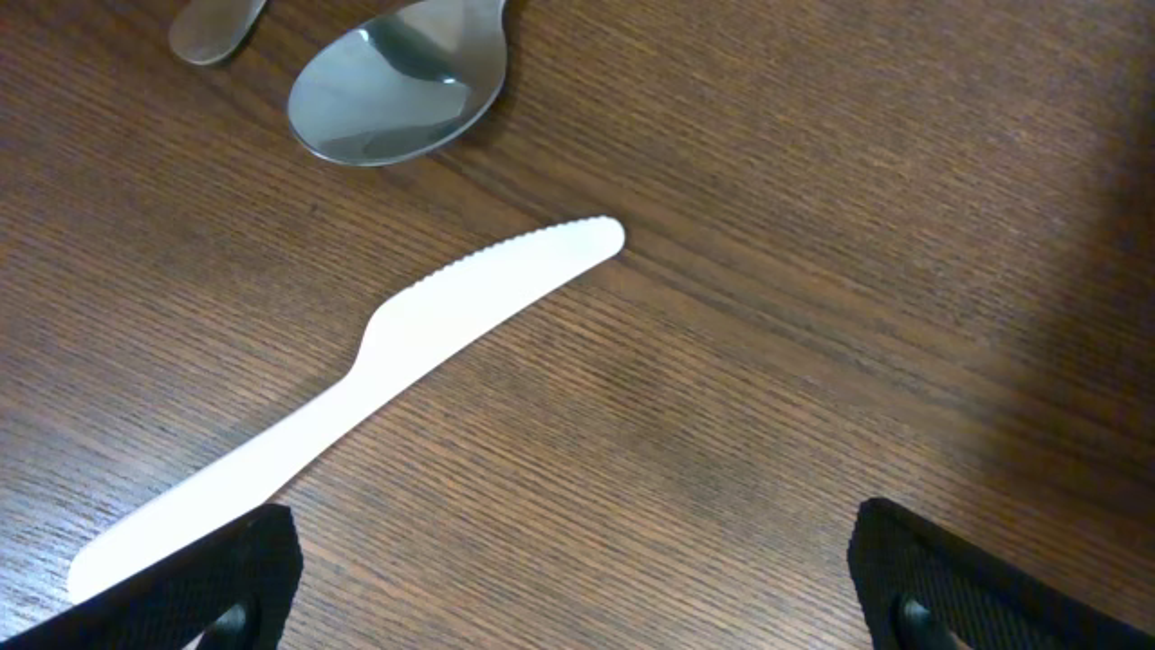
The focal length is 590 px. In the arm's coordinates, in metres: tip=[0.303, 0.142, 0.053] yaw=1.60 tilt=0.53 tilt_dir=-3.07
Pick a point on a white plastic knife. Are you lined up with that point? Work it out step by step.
White plastic knife: at (455, 306)
Going straight down, the gripper lands at: (581, 468)
Offset right in the image ≈ -0.035 m
Offset up in the image ≈ 0.044 m
Image right, in the arm's axes = (cos(yaw), sin(yaw)) = (cos(1.60), sin(1.60)) = (-0.029, 1.000)
Image up, in the arm's axes = (-sin(yaw), cos(yaw)) = (-1.000, -0.029)
Move = offset right · image right + offset up · image up = -0.035 · (-0.029, 1.000) + 0.044 · (-1.000, -0.029) = (-0.043, -0.036) m
New position = tip + move = (0.303, 0.142) + (-0.043, -0.036) = (0.260, 0.106) m
Distance to move = √((-0.043)² + (-0.036)²) = 0.056 m
Lined up (within 0.02 m)? 0.056 ≥ 0.02, so no
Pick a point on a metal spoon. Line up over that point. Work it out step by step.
Metal spoon: at (399, 87)
Going straight down, the gripper lands at: (581, 468)
Offset right in the image ≈ -0.051 m
Offset up in the image ≈ 0.104 m
Image right, in the arm's axes = (cos(yaw), sin(yaw)) = (cos(1.60), sin(1.60)) = (-0.029, 1.000)
Image up, in the arm's axes = (-sin(yaw), cos(yaw)) = (-1.000, -0.029)
Move = offset right · image right + offset up · image up = -0.051 · (-0.029, 1.000) + 0.104 · (-1.000, -0.029) = (-0.103, -0.054) m
New position = tip + move = (0.303, 0.142) + (-0.103, -0.054) = (0.200, 0.088) m
Distance to move = √((-0.103)² + (-0.054)²) = 0.116 m
Lined up already (within 0.02 m)? 0.116 ≥ 0.02, so no
